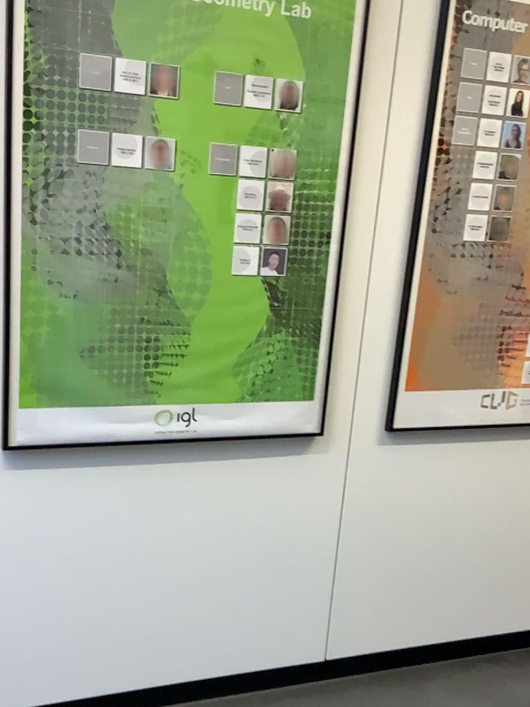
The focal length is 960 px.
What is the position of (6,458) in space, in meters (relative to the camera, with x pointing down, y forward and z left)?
(0.27, 2.45, 0.66)

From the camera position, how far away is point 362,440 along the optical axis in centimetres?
289

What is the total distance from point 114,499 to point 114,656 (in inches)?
19.1

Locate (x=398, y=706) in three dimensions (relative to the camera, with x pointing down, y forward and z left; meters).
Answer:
(1.10, 2.93, -0.42)

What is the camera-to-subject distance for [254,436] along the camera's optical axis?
2.72 metres

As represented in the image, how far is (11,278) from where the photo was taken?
2.35 meters

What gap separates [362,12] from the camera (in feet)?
8.42

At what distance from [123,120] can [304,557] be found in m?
1.38

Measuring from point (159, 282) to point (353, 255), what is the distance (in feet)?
1.88

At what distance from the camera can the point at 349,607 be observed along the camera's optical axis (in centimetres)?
301

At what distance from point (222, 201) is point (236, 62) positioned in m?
0.34

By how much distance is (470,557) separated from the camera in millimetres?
3184

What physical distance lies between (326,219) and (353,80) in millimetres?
368

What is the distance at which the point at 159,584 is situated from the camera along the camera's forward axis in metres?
2.71

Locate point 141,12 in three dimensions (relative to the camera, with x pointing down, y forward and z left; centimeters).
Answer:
(-80, 232, 29)

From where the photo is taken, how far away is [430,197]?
2.78m

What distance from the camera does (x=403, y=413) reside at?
2920mm
